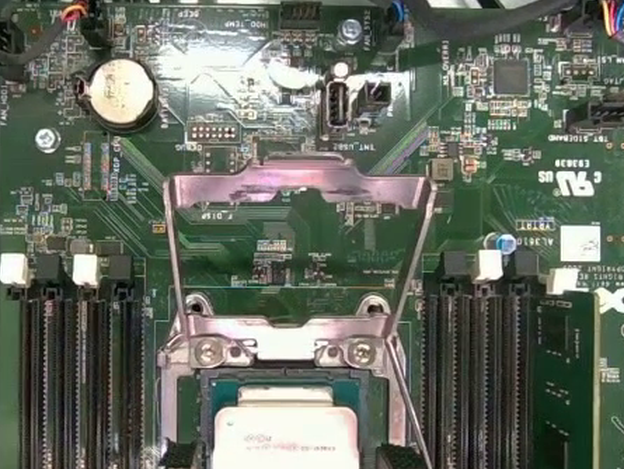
[INFO] real distance the spot at (359, 77) to the spot at (593, 121): 7 cm
[INFO] estimated depth of the spot at (77, 386): 16 cm
[INFO] true distance the spot at (264, 117) to the spot at (612, 458): 16 cm
[INFO] camera depth of the spot at (593, 121): 18 cm
[INFO] depth reading for the spot at (264, 117): 18 cm
